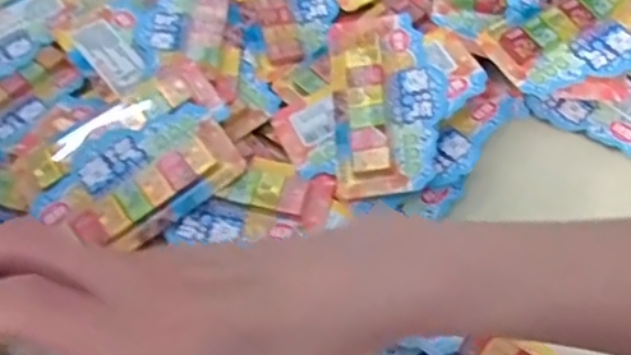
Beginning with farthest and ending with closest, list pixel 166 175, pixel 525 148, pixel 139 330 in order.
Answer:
pixel 525 148 → pixel 166 175 → pixel 139 330

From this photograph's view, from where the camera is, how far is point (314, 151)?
0.51m

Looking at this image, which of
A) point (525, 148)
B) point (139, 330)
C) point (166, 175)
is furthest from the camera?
point (525, 148)

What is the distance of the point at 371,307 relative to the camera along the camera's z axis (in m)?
0.27

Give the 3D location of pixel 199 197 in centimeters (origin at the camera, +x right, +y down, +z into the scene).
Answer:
(-7.7, 1.3, 49.3)

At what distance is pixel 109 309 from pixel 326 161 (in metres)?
0.28

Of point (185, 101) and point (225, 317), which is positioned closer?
point (225, 317)

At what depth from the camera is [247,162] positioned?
0.51m

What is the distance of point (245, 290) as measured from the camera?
0.833ft

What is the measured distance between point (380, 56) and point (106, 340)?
13.39 inches

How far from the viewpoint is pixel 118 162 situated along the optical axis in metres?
0.50

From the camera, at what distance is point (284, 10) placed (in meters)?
0.58

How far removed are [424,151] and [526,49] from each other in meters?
0.10

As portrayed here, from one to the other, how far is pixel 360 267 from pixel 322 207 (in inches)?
8.83

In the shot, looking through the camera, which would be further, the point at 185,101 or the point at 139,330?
the point at 185,101

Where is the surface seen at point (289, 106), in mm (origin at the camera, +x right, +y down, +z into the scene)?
(-19, -51, 533)

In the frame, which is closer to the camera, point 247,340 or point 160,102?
point 247,340

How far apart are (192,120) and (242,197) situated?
0.07 metres

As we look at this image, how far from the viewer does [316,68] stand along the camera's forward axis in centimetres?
55.1

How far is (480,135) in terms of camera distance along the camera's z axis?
0.51 meters

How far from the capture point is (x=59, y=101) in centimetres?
56.2

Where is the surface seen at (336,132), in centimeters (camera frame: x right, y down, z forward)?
(1.5, -3.1, 50.9)

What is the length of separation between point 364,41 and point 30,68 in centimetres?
26.3
